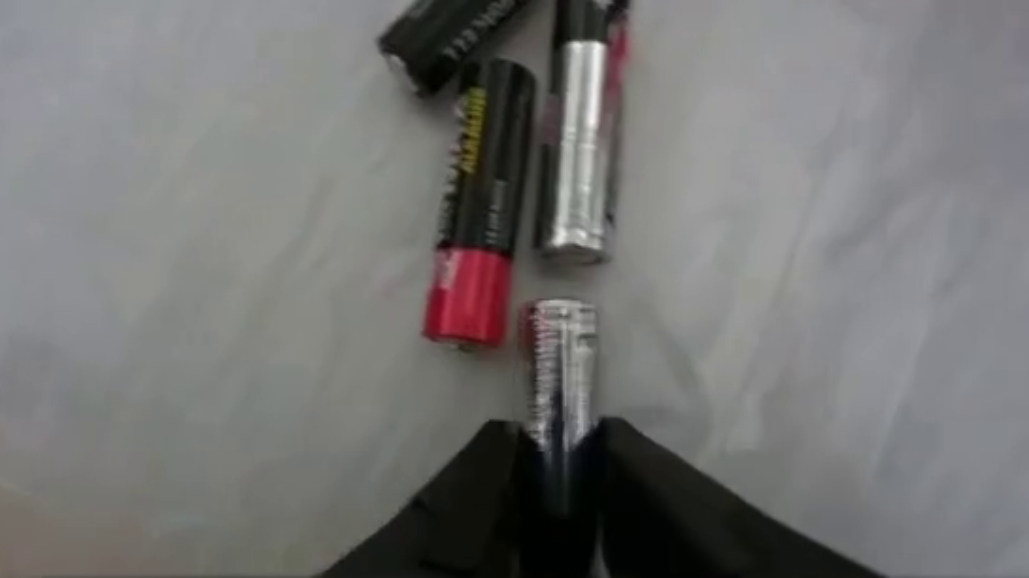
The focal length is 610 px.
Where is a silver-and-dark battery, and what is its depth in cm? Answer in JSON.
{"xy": [584, 118], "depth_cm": 9.4}
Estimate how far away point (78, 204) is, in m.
0.10
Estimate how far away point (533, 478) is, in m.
0.09
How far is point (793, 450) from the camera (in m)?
0.10
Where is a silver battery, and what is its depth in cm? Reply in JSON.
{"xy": [561, 318], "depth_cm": 8.9}
